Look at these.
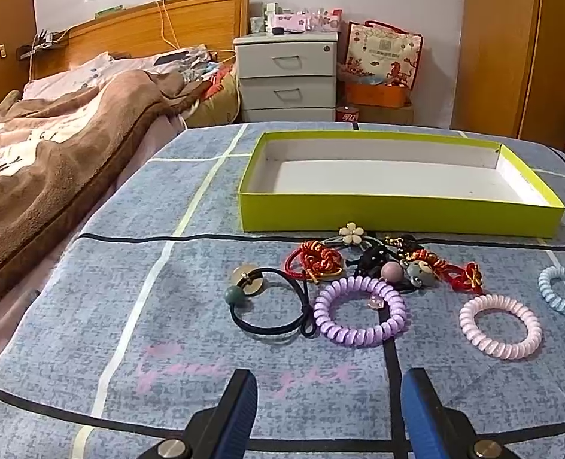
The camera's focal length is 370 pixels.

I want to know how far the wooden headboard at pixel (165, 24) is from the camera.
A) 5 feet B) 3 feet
A)
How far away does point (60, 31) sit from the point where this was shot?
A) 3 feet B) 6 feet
B)
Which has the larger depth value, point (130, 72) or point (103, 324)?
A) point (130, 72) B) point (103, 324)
A)
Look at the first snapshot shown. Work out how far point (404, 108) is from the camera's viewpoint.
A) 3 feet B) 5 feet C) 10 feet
B)
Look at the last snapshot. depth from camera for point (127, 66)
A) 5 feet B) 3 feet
A)
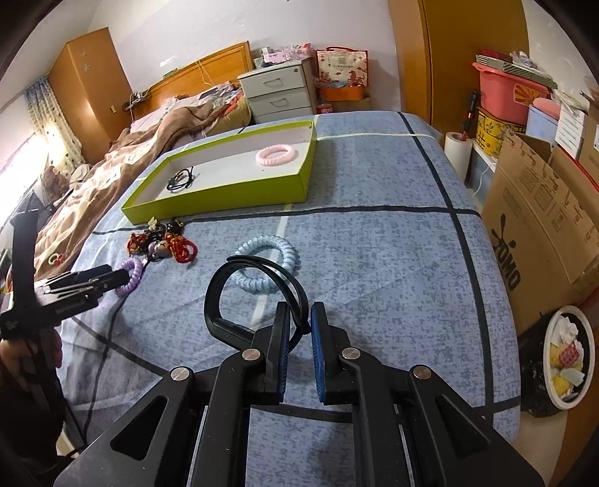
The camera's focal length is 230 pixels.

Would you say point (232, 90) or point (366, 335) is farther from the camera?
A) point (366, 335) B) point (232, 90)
B)
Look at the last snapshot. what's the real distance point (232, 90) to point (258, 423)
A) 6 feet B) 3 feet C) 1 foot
A)
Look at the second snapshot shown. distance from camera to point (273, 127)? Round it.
1 foot
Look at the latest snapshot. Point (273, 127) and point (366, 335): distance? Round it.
1 foot
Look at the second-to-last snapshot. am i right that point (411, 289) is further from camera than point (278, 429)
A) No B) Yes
B)
